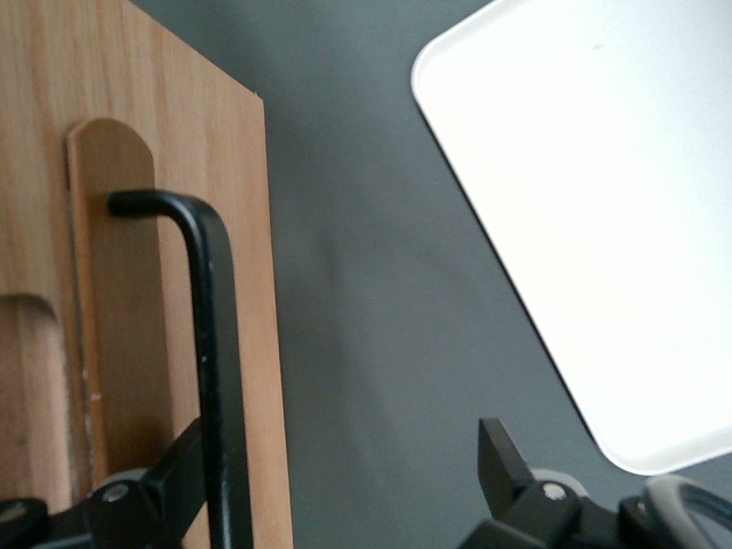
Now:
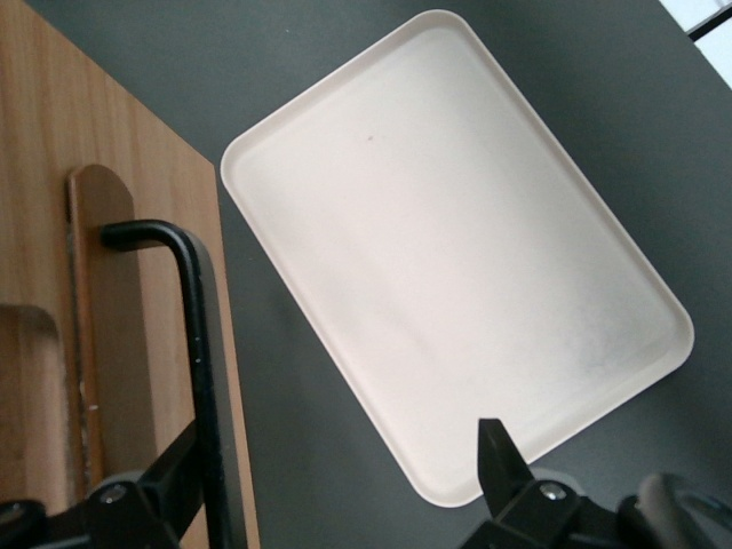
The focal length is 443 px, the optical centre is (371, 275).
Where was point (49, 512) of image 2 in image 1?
on the gripper
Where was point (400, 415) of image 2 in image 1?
[593, 371]
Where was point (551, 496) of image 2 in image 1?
on the gripper
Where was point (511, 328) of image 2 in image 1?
out of view
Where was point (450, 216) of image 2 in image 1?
[690, 150]
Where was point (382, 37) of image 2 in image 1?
out of view
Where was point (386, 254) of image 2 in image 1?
[600, 190]
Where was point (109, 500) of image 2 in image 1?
on the gripper
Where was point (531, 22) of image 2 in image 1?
out of view
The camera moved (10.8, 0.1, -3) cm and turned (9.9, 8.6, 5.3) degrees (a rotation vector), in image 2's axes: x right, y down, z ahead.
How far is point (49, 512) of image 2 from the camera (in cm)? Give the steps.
In image 1: it moves with the camera, so can't triangulate
Depth ≈ 12.2 cm
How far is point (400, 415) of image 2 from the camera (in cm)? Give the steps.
In image 1: (593, 371)
Lens distortion: small
Without the rotation = (593, 371) rotated by (-9.9, -8.6, -5.3) degrees = (535, 428)
Shift in x = 535 - 400 = 135 px
Pixels from centre = 535 - 371 = 164 px
Depth = (focal length · move right - pixels from centre · move ahead) / shift = (443 · 10.8 - 164 · (-3)) / 135 = (4784.4 - (-492)) / 135 = 5276.4 / 135 = 39.1 cm
